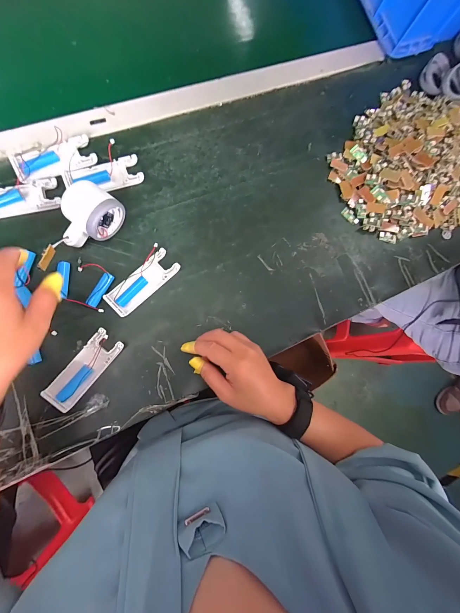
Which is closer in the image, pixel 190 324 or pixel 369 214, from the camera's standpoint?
pixel 190 324

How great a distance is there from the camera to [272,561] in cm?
19.7

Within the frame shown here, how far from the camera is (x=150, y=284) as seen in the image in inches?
13.95

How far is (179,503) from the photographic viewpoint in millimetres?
244

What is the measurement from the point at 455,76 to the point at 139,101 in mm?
577

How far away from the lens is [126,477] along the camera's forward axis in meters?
0.28

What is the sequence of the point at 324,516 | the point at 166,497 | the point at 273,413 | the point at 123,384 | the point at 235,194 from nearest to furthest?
the point at 324,516
the point at 166,497
the point at 273,413
the point at 123,384
the point at 235,194

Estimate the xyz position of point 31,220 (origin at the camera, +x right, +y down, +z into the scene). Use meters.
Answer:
(-0.272, -0.118, 0.343)

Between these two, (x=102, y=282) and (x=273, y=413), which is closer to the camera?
(x=273, y=413)

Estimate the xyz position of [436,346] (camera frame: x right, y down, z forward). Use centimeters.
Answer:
(52.6, 10.1, 63.9)

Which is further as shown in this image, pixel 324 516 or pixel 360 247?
pixel 360 247

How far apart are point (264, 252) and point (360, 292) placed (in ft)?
0.55

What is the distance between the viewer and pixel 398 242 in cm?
42.2

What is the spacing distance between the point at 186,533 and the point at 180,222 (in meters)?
0.37

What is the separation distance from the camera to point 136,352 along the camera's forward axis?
345 mm

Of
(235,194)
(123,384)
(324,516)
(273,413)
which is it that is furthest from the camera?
(235,194)

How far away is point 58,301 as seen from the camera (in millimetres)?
265

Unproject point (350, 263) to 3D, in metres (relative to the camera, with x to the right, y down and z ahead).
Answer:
(0.195, -0.070, 0.409)

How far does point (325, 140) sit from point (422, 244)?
0.806 feet

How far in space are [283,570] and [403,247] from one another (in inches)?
18.06

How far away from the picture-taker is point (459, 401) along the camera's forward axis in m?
1.14

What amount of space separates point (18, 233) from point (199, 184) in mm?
261

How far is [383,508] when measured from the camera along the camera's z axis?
0.23 m
